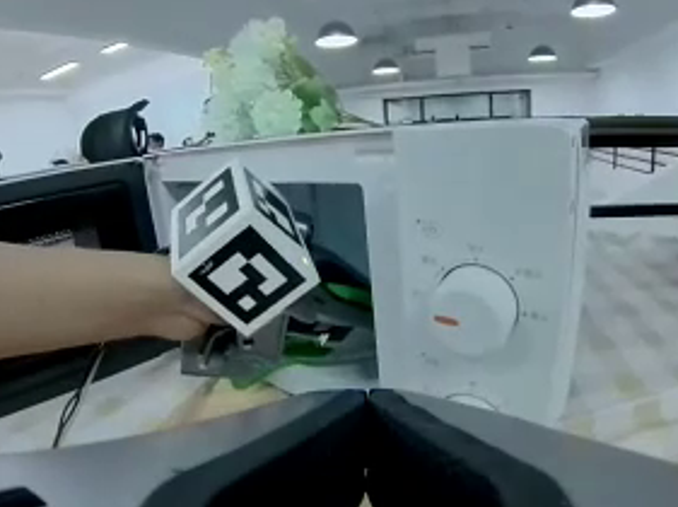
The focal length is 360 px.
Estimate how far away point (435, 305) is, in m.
0.16
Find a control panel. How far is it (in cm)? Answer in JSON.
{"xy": [476, 302], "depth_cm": 15.2}
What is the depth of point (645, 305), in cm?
44.9
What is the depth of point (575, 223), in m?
0.15
